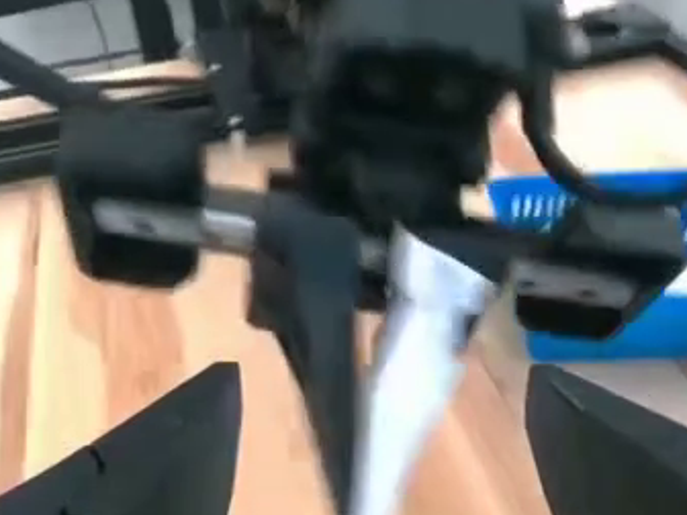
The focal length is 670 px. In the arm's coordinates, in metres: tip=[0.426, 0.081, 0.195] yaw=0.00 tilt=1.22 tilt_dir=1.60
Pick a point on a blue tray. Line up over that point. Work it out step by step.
Blue tray: pixel (685, 328)
Spot straight below the gripper: below the picture
Gap right in the picture: about 0.165 m
Gap up in the picture: about 0.175 m
Picture right, in the arm's axes = (cos(yaw), sin(yaw)) = (cos(0.00), sin(0.00)) = (1.000, 0.000)
Picture up, in the arm's axes = (-sin(yaw), cos(yaw)) = (0.000, 1.000)
Move = gap right * picture right + gap up * picture up = 0.165 * (1.000, 0.000) + 0.175 * (0.000, 1.000) = (0.165, 0.175) m
New position = tip + move = (0.426, 0.081) + (0.165, 0.175) = (0.591, 0.256) m
Distance to move = sqrt(0.165^2 + 0.175^2) = 0.241 m
Lined up to begin with (within 0.02 m)? 0.241 >= 0.02, so no
